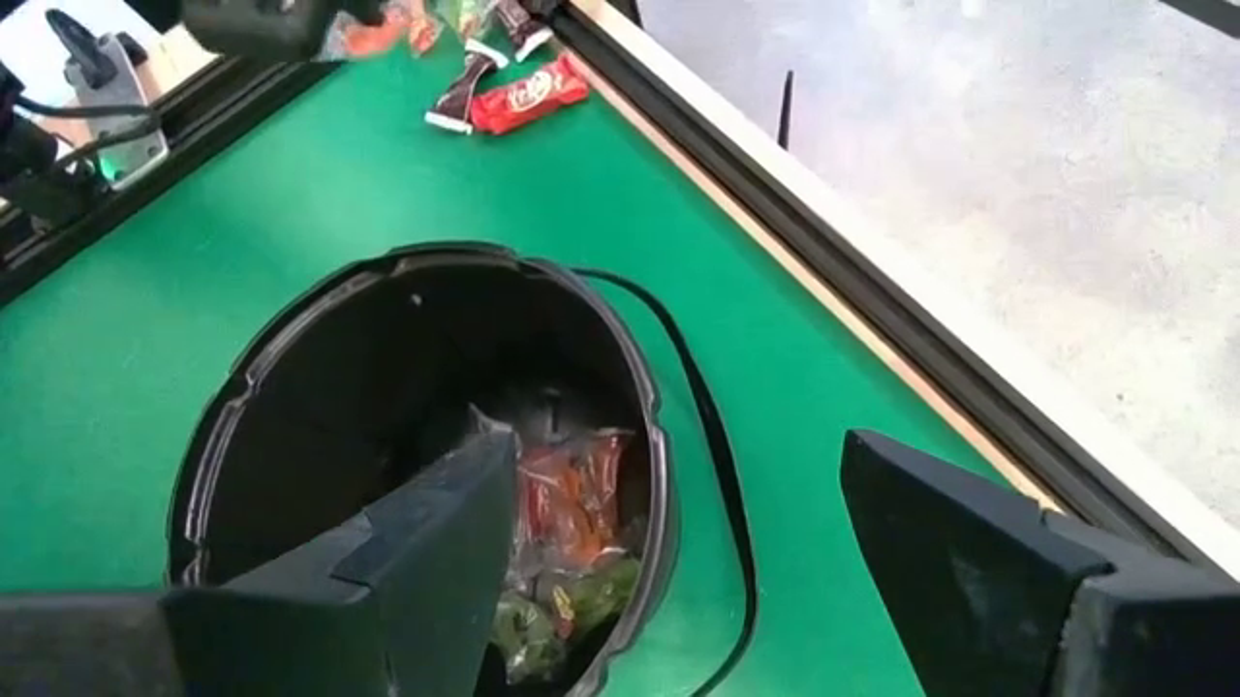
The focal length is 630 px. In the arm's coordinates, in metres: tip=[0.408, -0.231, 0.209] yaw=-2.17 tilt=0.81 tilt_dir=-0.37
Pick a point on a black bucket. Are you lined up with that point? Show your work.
Black bucket: pixel (291, 417)
Spot straight below the gripper: (755, 571)
Gap right in the image ≈ -0.179 m
Gap up in the image ≈ 0.052 m
Image right, in the arm's axes = (cos(yaw), sin(yaw)) = (cos(-2.17), sin(-2.17)) = (-0.564, -0.826)
Image up, in the arm's axes = (-sin(yaw), cos(yaw)) = (0.826, -0.564)
Move = gap right * image right + gap up * image up = -0.179 * (-0.564, -0.826) + 0.052 * (0.826, -0.564) = (0.144, 0.119) m
Goal = tip + move = (0.408, -0.231) + (0.144, 0.119) = (0.552, -0.112) m
Length of the move = sqrt(0.144^2 + 0.119^2) = 0.187 m
Lined up (within 0.02 m)? 0.187 >= 0.02, so no
